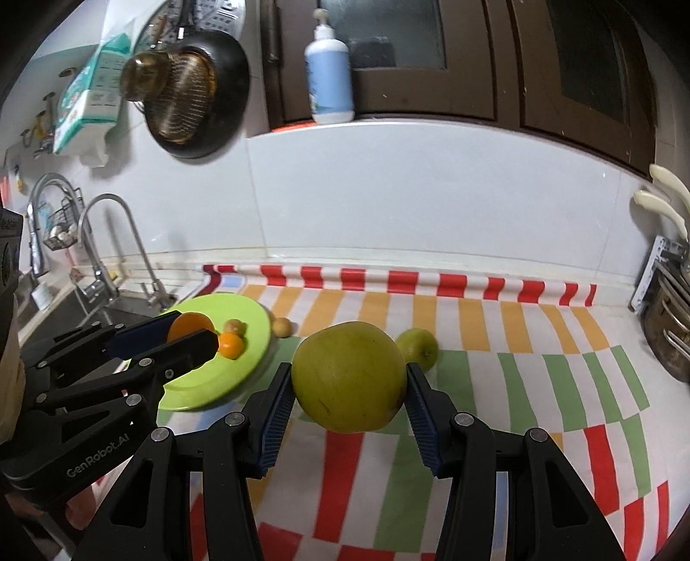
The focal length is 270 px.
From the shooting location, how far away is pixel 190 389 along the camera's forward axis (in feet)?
0.850

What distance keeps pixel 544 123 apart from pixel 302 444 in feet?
1.780

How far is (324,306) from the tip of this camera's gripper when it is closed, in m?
0.265

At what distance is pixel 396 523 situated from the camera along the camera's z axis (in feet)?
0.495

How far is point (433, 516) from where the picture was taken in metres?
0.151

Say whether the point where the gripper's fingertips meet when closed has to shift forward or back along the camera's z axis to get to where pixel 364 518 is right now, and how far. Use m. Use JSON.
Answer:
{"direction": "forward", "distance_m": 0.028}

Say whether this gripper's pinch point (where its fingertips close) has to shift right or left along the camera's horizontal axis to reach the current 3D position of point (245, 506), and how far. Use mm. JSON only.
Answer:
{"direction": "left", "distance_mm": 25}

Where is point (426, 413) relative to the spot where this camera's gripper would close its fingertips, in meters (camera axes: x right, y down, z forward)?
(0.025, 0.003, -0.048)

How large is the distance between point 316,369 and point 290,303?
12.44 inches

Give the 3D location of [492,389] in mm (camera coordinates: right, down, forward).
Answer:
(156, 101, 247)

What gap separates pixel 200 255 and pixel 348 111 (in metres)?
0.387

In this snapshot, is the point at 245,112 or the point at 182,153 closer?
the point at 245,112

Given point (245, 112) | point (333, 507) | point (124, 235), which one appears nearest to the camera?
point (333, 507)

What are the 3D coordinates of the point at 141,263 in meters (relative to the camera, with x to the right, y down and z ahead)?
(-0.532, -0.087, 0.524)

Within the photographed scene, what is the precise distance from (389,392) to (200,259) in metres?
0.505

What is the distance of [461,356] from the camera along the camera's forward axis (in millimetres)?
291

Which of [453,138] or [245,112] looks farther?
[245,112]

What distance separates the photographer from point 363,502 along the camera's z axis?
0.170m

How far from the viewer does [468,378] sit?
26.4cm

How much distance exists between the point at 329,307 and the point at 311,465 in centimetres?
23.0

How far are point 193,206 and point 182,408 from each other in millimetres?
361

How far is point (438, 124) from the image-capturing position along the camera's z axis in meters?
0.272

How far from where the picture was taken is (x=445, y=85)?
11.13 inches

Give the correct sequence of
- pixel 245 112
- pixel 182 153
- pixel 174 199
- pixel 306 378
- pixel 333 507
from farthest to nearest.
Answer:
pixel 174 199, pixel 182 153, pixel 245 112, pixel 333 507, pixel 306 378

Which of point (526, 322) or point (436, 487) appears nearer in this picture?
point (436, 487)

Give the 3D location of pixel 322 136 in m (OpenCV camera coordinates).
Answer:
(-0.036, -0.217, 0.311)

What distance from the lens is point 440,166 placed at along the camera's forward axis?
30.4cm
